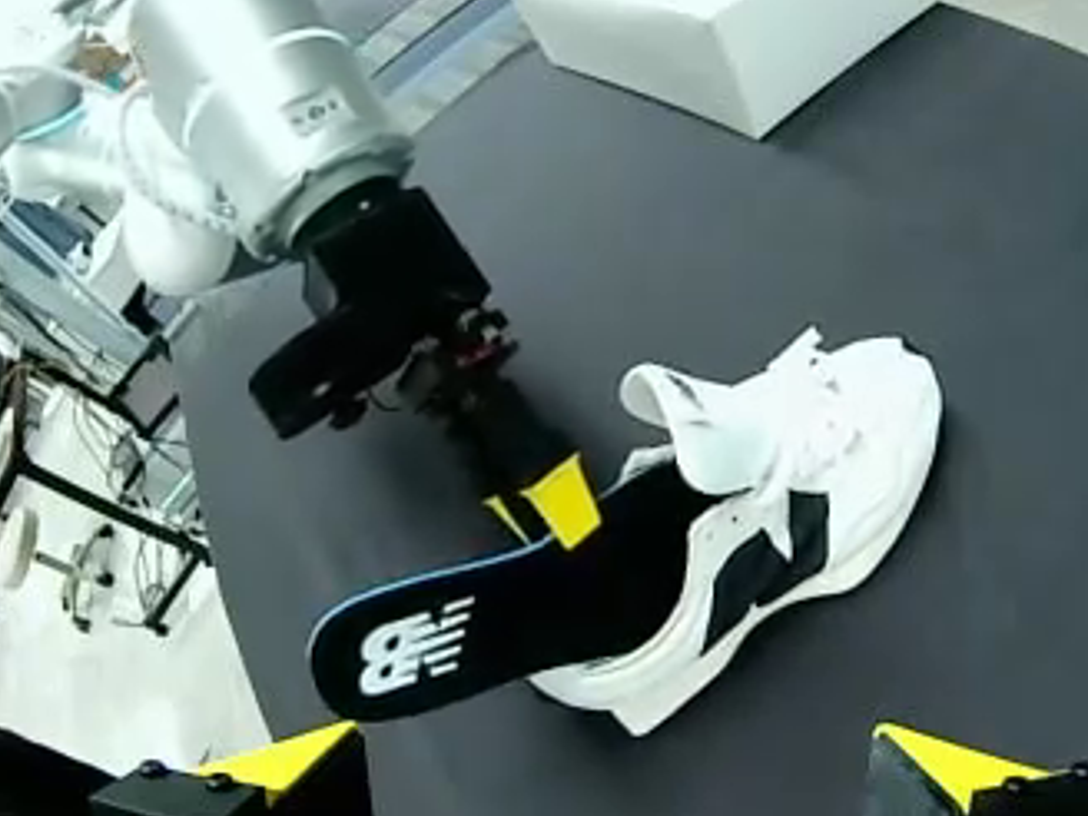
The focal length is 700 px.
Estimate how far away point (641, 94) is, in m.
0.670
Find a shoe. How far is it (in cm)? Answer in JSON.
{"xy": [811, 456], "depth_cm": 35.1}
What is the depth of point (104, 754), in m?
1.848
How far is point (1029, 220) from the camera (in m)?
0.433
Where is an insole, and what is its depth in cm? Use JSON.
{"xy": [419, 645], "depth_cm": 30.5}
